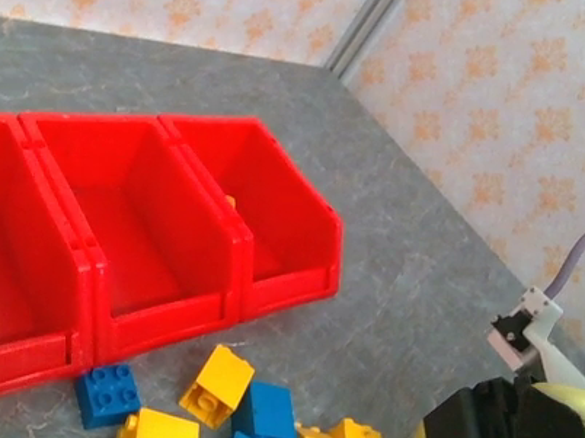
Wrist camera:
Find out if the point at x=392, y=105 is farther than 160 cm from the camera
no

